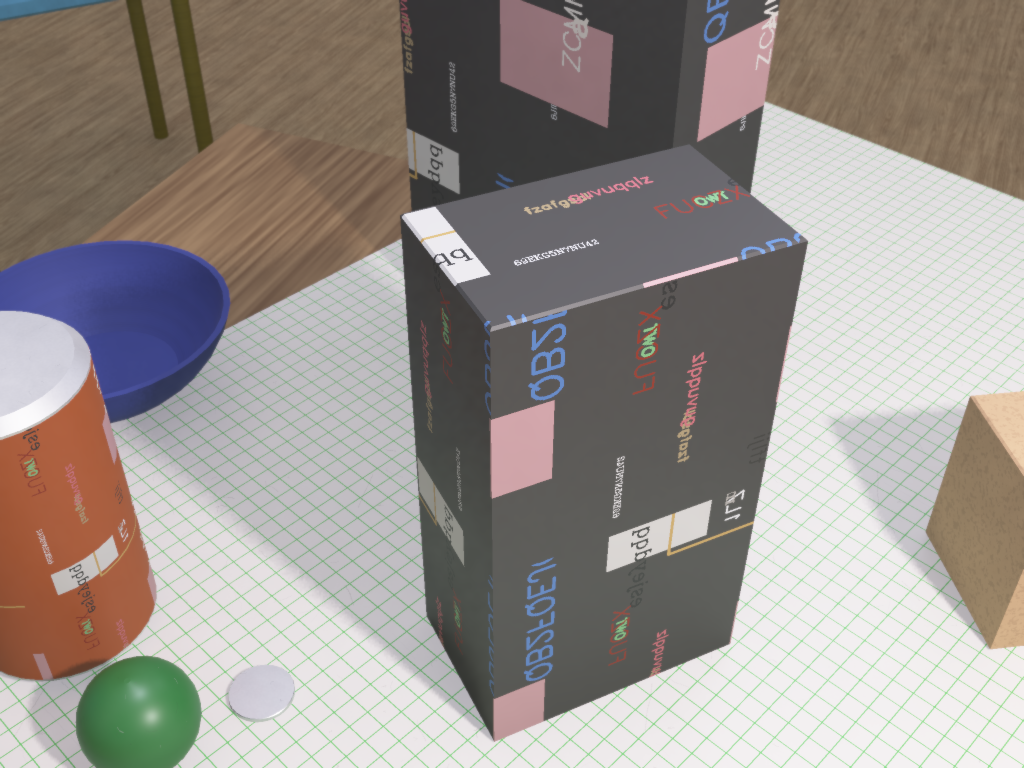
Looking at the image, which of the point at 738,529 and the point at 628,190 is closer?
the point at 628,190

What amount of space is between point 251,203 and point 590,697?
1.267 ft

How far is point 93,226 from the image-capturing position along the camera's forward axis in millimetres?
2077

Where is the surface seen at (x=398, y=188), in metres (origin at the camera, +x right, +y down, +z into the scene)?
(-0.067, -0.115, 0.697)

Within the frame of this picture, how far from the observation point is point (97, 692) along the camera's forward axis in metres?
0.377

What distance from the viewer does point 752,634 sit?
0.443m

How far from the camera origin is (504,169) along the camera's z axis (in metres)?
0.520

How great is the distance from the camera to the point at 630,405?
1.094 ft

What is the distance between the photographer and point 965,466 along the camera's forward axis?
44.4 centimetres

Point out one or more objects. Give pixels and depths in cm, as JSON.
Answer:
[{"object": "bowl", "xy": [128, 314], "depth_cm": 58.2}, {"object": "ball", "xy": [138, 715], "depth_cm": 37.3}]

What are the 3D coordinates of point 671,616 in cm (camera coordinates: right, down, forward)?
(5.5, 8.1, 40.9)

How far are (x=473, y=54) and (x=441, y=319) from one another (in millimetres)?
211

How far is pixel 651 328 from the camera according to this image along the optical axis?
0.319m

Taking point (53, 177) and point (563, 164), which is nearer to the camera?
point (563, 164)

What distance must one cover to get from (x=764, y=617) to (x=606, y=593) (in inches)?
3.75

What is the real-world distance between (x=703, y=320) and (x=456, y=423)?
7.6 cm

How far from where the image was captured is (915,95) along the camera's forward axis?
2.485 meters

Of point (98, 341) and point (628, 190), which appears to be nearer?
point (628, 190)
